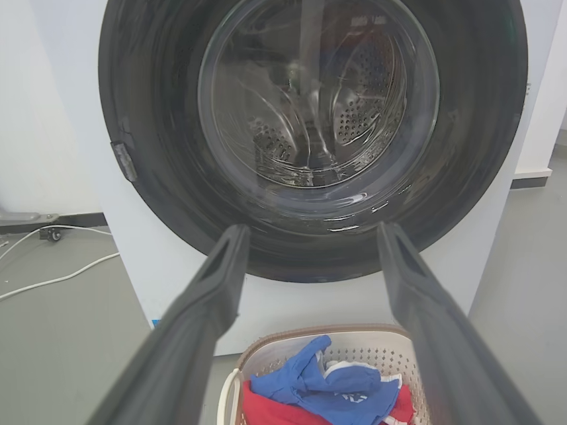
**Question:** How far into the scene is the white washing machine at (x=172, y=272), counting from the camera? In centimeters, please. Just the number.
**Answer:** 53.3

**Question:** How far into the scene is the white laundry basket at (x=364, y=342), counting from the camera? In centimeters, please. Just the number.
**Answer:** 52.7

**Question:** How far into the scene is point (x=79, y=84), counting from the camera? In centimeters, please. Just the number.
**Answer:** 38.8

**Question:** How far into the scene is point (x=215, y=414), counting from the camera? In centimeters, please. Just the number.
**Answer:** 57.3

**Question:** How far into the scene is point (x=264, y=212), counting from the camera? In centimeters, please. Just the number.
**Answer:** 47.5

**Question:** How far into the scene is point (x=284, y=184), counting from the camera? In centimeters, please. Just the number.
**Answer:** 49.9

